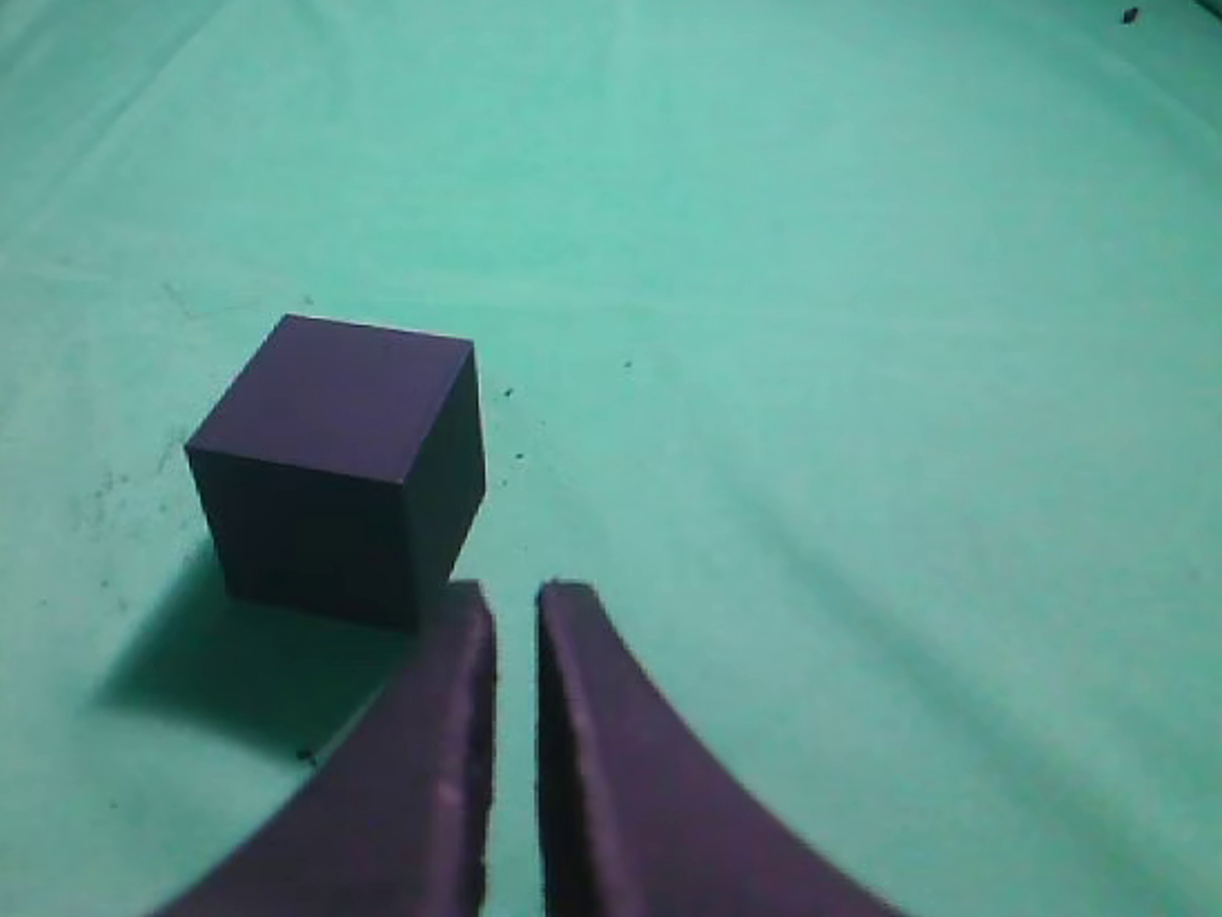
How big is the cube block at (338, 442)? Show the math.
Actual span ~ 7.3 cm
Edges: (313, 613), (357, 325)
Span in the image = sqrt((357 - 313)**2 + (613 - 325)**2) = 291 px
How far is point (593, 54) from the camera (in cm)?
53.6
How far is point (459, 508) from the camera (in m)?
0.28
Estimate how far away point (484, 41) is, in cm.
55.6
